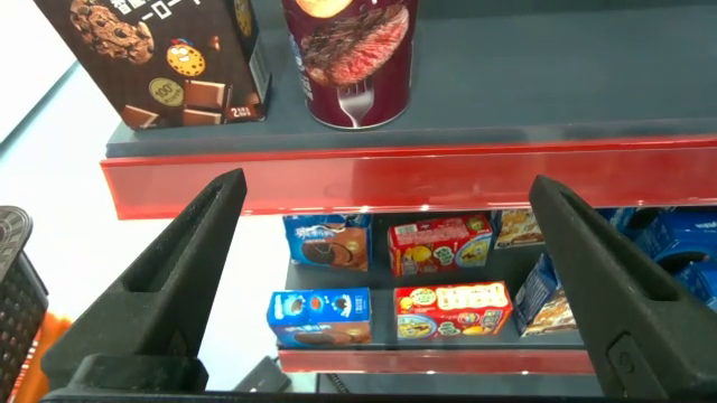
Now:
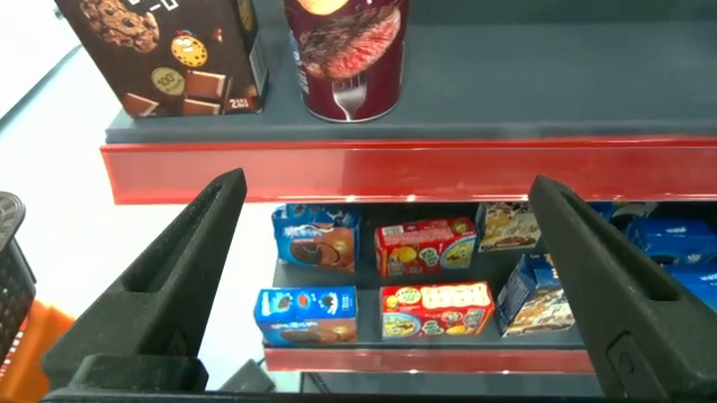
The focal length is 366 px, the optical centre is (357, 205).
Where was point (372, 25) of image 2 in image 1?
[378, 26]
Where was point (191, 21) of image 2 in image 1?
[185, 29]
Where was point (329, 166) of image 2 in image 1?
[339, 176]
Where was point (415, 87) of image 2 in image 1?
[426, 88]
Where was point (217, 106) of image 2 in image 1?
[219, 116]
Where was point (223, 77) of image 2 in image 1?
[223, 86]
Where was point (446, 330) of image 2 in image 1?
[462, 331]
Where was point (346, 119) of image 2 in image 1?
[353, 126]
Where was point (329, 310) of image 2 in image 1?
[343, 313]
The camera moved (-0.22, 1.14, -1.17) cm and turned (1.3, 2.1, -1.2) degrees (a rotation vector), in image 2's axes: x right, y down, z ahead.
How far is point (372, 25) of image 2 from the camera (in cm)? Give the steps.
Match in image 1: (378, 26)
Lens distortion: small
Without the rotation = (378, 26) rotated by (-1.3, -2.1, 1.2) degrees = (368, 37)
Shift in y = 37 − 25 = 12 px
Pixels from centre = 37 − 205 = -168 px
Depth = (focal length × move down − pixels from centre × move ahead) ÷ shift = (366 × 1.14 − (-168) × (-1.17)) ÷ 12 = (417.24 − 196.56) ÷ 12 = 220.68 ÷ 12 = 18.4 cm
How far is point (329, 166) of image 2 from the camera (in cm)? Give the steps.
Match in image 1: (339, 176)
Lens distortion: small
Without the rotation = (339, 176) rotated by (-1.3, -2.1, 1.2) degrees = (326, 184)
Shift in y = 184 − 166 = 18 px
Pixels from centre = 184 − 205 = -21 px
Depth = (focal length × move down − pixels from centre × move ahead) ÷ shift = (366 × 1.14 − (-21) × (-1.17)) ÷ 18 = (417.24 − 24.57) ÷ 18 = 392.67 ÷ 18 = 21.8 cm
